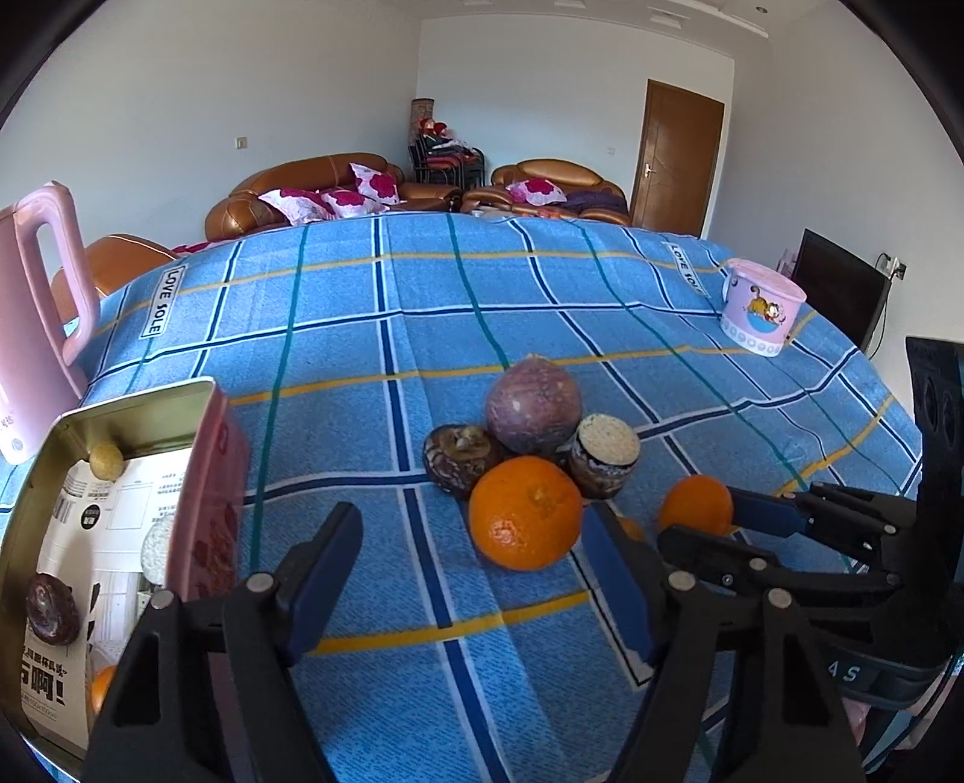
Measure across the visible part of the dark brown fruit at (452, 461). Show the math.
Actual size ≈ 3.2 cm
Edge pixels: (434, 482), (481, 429)
Size in the image = sqrt((481 - 434)^2 + (482 - 429)^2) = 71 px
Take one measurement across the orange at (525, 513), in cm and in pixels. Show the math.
Actual size ≈ 4.4 cm
Edge pixels: (525, 456), (525, 570)
Size in the image = 570 - 456 = 114 px
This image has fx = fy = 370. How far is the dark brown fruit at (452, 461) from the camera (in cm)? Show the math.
Distance = focal length * actual size / size in the image = 370 * 3.2 / 71 = 16.7 cm
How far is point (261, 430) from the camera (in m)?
0.192
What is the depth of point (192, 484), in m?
0.110
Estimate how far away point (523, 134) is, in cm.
316.1
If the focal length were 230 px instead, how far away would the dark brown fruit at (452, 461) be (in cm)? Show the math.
Distance = focal length * actual size / size in the image = 230 * 3.2 / 71 = 10.4 cm
